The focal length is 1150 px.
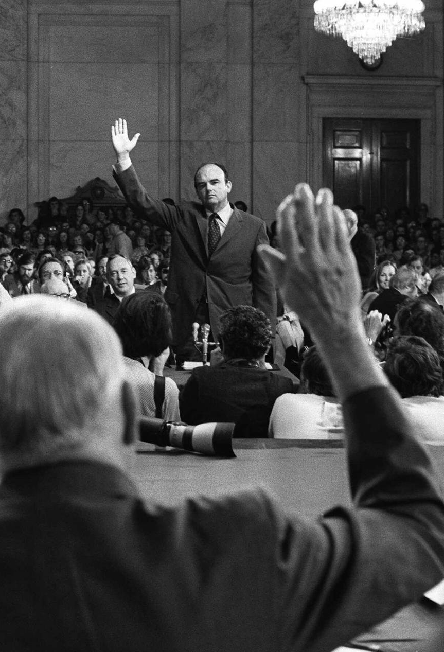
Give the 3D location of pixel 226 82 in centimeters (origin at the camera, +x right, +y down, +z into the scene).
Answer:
(8, -397, 1866)

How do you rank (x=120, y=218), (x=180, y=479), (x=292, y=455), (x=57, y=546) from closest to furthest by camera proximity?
(x=57, y=546)
(x=180, y=479)
(x=292, y=455)
(x=120, y=218)

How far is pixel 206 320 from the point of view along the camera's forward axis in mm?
7273

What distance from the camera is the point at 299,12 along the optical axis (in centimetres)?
1886

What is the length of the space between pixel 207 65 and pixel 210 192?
12199 mm

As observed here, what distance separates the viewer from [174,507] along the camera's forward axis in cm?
116

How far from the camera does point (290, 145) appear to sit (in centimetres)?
1900

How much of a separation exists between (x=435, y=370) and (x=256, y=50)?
15517mm

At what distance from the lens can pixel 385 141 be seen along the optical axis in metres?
19.6

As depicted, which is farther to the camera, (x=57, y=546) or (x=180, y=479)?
(x=180, y=479)

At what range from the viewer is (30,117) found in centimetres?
1870

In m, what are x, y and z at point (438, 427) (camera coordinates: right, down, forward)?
(0.70, 0.33, 3.73)

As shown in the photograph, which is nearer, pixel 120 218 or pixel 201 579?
pixel 201 579

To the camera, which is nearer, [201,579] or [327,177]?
[201,579]

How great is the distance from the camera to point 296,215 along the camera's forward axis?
1242mm

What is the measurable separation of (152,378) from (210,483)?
5.24ft

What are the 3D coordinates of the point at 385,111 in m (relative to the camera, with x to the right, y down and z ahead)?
(2.77, -3.64, 19.45)

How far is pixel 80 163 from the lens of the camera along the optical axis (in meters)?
19.0

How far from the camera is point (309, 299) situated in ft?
4.19

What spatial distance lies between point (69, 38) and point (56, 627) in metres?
18.6

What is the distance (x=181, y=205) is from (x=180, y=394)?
310 centimetres

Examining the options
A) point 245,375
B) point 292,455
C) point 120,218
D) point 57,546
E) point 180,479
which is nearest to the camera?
point 57,546

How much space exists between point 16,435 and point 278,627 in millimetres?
323
